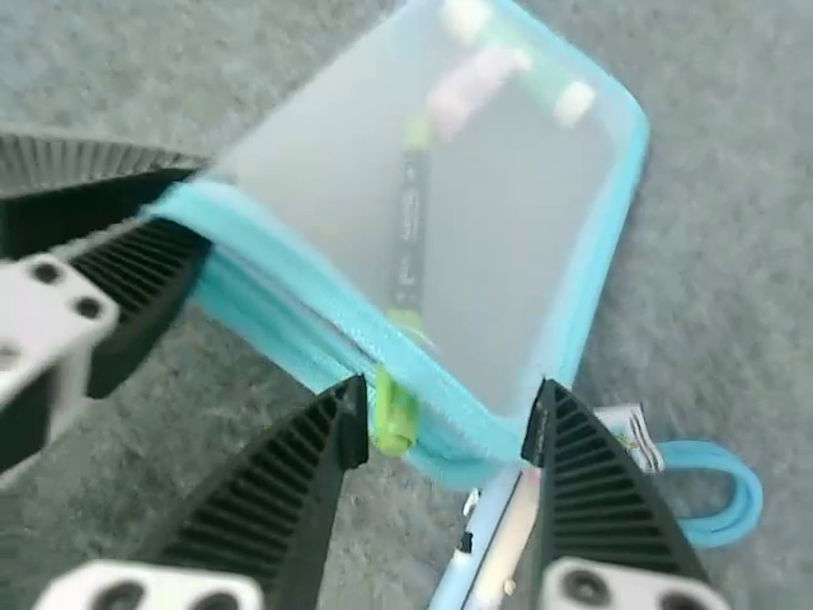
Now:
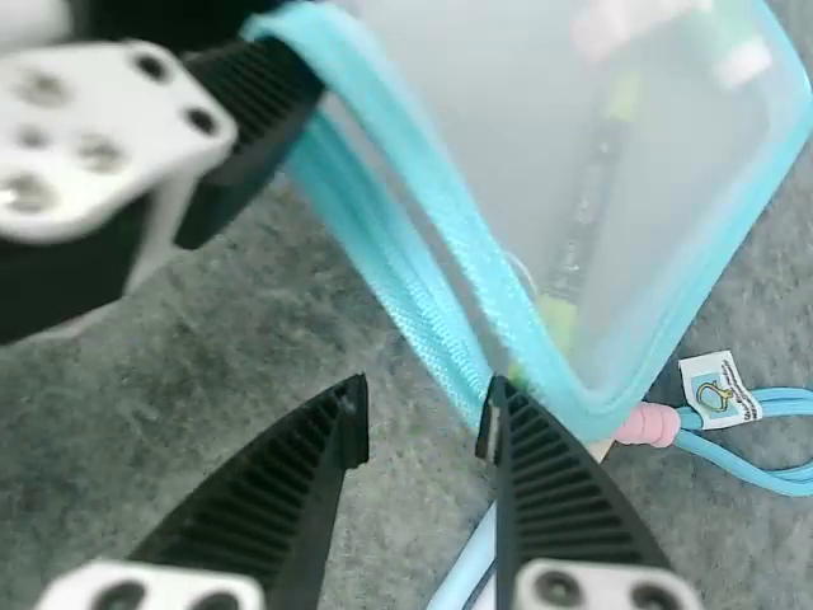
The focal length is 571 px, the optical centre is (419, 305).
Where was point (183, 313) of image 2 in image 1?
[130, 440]
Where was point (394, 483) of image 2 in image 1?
[344, 580]
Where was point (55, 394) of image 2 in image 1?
[13, 535]
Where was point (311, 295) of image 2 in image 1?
[248, 409]
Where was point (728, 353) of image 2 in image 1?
[637, 407]
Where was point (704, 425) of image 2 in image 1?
hidden
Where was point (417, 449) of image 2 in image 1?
[361, 543]
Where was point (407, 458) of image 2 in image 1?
[353, 553]
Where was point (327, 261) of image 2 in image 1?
[261, 374]
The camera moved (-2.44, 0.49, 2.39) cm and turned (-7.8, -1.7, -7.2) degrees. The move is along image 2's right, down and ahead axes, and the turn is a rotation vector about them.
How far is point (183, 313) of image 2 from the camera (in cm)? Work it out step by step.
Same point in image 1: (130, 440)
Lens distortion: small
With the camera's turn undone = (130, 440) rotated by (7.8, 1.7, 7.2) degrees = (147, 324)
Shift in x = 147 - 183 = -36 px
Pixels from centre = 147 - 419 = -272 px
Depth = (focal length · move right - pixels from centre · move ahead) / shift = (571 · (-2.44) - (-272) · 2.39) / (-36) = (-1393.24 - (-650.08)) / (-36) = -743.16 / (-36) = 20.6 cm
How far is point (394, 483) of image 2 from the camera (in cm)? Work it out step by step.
Same point in image 1: (344, 580)
Lens distortion: small
With the camera's turn undone = (344, 580) rotated by (7.8, 1.7, 7.2) degrees = (337, 479)
Shift in x = 337 - 394 = -57 px
Pixels from centre = 337 - 419 = -82 px
Depth = (focal length · move right - pixels from centre · move ahead) / shift = (571 · (-2.44) - (-82) · 2.39) / (-57) = (-1393.24 - (-195.98)) / (-57) = -1197.26 / (-57) = 21.0 cm
